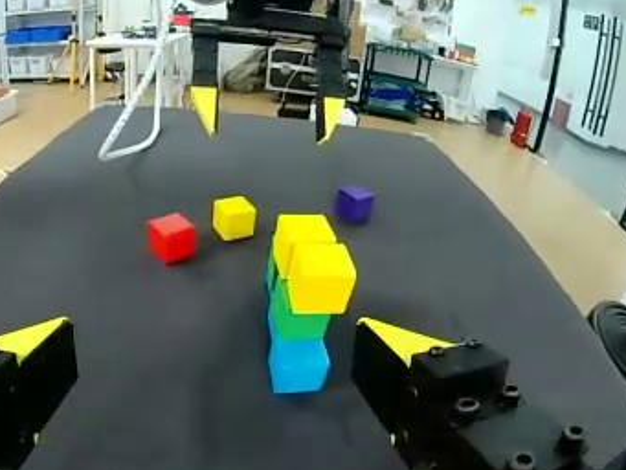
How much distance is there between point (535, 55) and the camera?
3833 millimetres

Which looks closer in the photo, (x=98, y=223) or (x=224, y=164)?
(x=98, y=223)

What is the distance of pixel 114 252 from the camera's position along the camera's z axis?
0.311 metres

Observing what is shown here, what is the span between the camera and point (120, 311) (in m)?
0.258

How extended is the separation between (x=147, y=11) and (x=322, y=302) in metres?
4.280

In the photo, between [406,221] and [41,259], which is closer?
[41,259]

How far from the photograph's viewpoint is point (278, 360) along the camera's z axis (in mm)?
231

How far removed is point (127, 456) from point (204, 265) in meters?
0.184

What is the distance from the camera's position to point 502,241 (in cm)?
45.6

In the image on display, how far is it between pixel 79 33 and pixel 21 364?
4.560m

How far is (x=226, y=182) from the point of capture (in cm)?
46.3

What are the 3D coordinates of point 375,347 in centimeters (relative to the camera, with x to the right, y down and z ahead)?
(1.8, 3.1, 10.4)

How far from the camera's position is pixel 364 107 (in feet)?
12.930

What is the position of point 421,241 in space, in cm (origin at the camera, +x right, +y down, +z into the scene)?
(12.2, 0.9, 42.4)

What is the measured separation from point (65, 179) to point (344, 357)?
1.233 feet

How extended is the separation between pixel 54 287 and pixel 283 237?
7.42 inches

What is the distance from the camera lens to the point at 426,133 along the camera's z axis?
12.150 ft

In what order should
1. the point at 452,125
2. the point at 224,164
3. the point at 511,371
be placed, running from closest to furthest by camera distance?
the point at 511,371 → the point at 224,164 → the point at 452,125

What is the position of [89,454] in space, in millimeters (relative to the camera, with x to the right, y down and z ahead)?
(-112, 126, 162)

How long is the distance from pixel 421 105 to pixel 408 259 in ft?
14.014

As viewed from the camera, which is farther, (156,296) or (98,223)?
(98,223)

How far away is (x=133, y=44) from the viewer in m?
1.870

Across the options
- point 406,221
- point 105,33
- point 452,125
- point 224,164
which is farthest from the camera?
point 452,125
